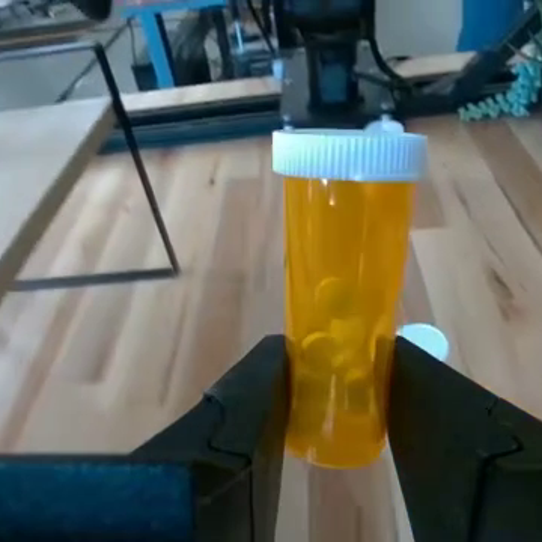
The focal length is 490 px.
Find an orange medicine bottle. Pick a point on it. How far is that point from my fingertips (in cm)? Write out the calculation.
Where the fingertips would meet: at (343, 360), depth ≈ 11.0 cm
Orange medicine bottle: at (339, 318), depth ≈ 8.9 cm
Forward = object depth - fingertip depth = 8.9 - 11.0 = -2.1 cm
Right of the fingertips ≈ -0.3 cm
Down from the fingertips ≈ -1.1 cm
Distance = √(forward² + right² + down²) = √((-2.1)² + (-0.3)² + (-1.1)²) = 2.4 cm
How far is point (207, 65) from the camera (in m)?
2.274
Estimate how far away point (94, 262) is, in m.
0.427
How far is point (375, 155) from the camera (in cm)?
8.1
